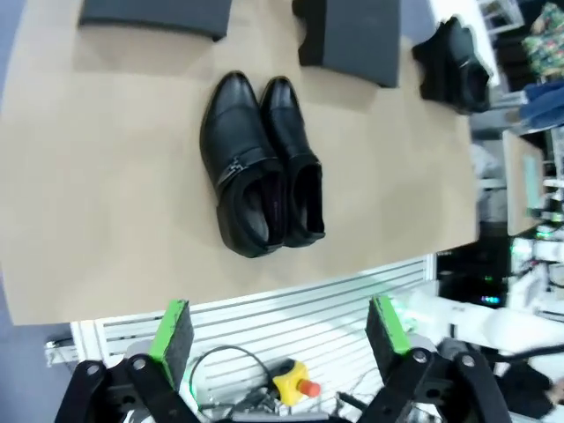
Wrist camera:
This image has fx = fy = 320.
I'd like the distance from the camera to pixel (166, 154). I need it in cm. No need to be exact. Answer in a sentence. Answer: Pixel (166, 154) sits 42 cm from the camera.
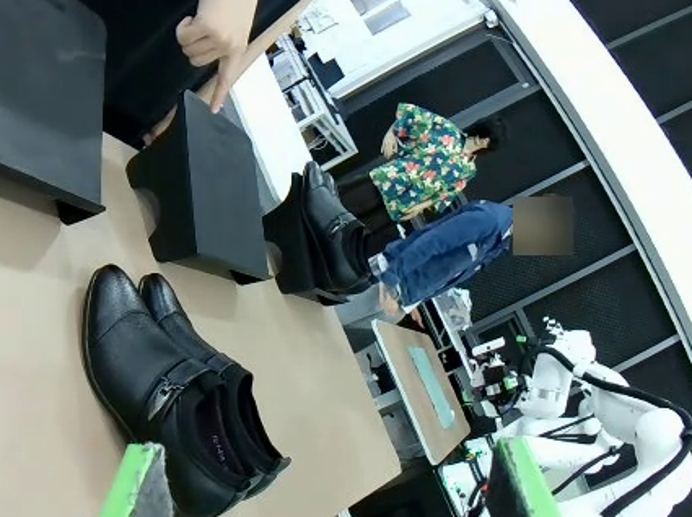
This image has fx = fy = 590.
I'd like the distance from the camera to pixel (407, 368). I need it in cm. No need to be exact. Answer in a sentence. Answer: Pixel (407, 368) sits 238 cm from the camera.
